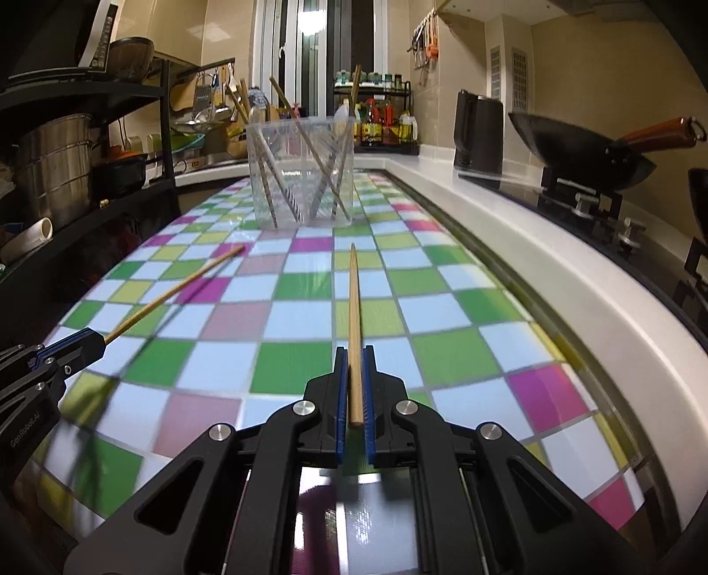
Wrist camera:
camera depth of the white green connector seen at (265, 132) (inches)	can't see any white green connector
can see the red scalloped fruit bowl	no
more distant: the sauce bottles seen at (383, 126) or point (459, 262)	sauce bottles seen at (383, 126)
